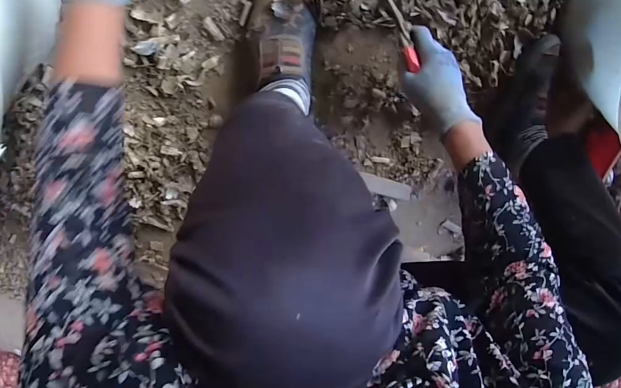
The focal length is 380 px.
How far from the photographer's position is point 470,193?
38.7 centimetres

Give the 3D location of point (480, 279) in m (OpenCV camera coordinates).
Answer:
(0.181, 0.091, 0.363)

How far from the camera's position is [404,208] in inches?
29.50

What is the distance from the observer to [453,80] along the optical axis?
16.62 inches

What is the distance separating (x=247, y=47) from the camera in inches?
19.44

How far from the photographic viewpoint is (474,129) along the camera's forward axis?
1.342ft

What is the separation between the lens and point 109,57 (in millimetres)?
274

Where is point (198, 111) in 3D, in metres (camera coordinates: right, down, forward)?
(-0.179, -0.133, 0.583)

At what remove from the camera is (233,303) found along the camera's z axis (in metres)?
0.150

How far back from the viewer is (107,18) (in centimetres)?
26.3

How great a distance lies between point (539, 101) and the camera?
527mm
